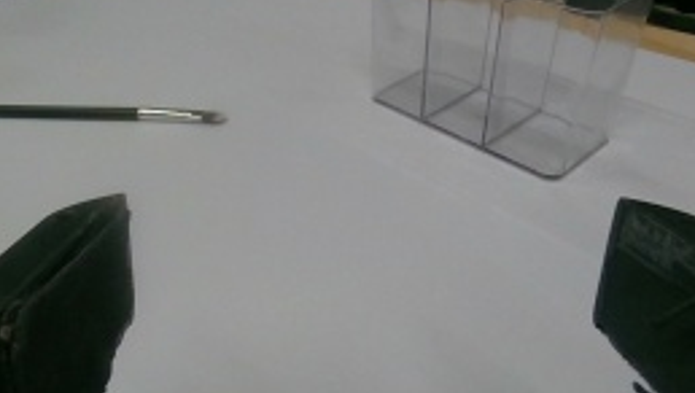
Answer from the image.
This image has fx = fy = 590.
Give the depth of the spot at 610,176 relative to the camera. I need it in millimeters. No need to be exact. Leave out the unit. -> 300
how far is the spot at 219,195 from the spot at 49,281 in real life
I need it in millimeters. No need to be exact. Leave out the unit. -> 223
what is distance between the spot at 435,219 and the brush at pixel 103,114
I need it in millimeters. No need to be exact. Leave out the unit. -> 214
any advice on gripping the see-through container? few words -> Grip gently, thin plastic may flex or crack.
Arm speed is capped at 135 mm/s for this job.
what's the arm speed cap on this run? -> The arm speed is capped at 135 mm/s.
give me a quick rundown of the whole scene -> Two dark gripper fingers reach in from the lower left and right over a plain white surface. A thin item with a dark handle lies at the left, and a transparent container with dividers stands at the upper right. The middle of the surface is empty.
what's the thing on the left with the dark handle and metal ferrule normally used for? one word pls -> Painting
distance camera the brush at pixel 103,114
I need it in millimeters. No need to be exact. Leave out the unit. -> 351
